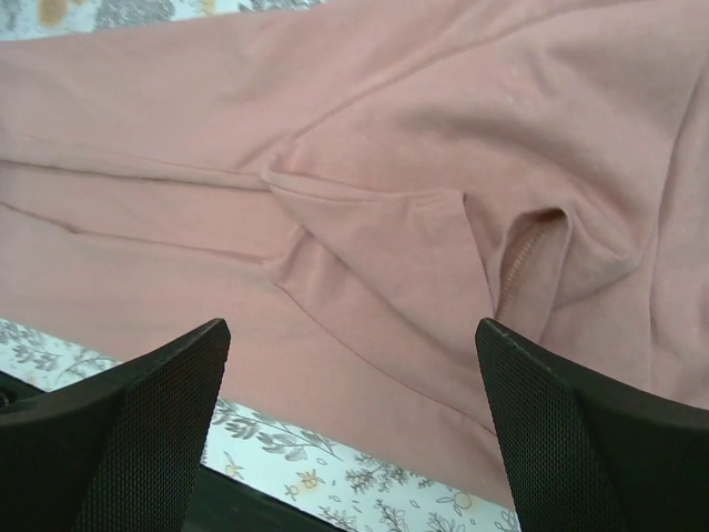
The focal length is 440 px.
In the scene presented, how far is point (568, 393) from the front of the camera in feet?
0.27

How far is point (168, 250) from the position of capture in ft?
1.04

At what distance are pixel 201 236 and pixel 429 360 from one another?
7.00 inches

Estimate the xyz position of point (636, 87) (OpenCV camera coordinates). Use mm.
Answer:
(126, -80, 193)

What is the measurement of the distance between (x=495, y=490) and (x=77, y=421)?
21.5cm

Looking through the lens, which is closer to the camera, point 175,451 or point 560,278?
point 175,451

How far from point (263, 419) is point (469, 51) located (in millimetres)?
250

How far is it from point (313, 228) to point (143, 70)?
190mm

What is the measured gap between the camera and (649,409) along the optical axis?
7.2 centimetres

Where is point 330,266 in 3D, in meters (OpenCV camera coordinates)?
(-0.014, 0.000, 0.261)

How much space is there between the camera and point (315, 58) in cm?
26.2

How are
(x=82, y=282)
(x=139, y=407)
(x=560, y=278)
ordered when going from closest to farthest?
(x=139, y=407), (x=560, y=278), (x=82, y=282)

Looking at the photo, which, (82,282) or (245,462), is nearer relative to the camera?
(245,462)

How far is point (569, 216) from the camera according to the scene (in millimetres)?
205

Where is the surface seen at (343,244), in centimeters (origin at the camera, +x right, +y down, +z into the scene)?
(-0.6, -1.2, 25.6)

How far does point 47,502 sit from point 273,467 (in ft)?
0.79

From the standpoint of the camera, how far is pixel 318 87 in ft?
0.86

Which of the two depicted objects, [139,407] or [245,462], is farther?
[245,462]

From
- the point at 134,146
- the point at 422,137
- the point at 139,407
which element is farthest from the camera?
the point at 134,146

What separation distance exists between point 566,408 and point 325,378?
194 millimetres

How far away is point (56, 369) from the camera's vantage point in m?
0.38

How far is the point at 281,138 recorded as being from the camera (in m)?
0.27

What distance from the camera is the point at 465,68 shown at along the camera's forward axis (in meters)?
0.22
